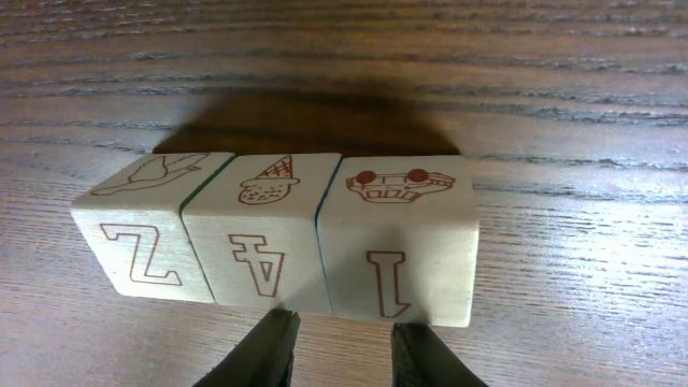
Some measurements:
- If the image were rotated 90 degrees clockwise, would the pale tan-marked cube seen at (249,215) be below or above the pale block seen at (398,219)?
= above
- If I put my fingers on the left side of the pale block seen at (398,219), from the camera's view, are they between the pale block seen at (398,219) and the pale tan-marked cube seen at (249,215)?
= yes
